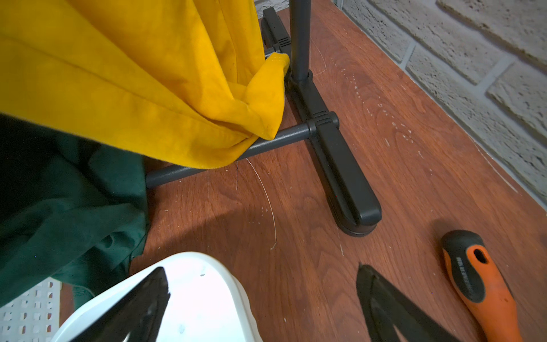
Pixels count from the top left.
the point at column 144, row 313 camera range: 0.073 metres
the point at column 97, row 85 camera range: 0.066 metres
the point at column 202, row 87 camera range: 0.136 metres
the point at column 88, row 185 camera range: 0.209 metres
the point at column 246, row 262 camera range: 0.204 metres
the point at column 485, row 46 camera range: 0.221 metres
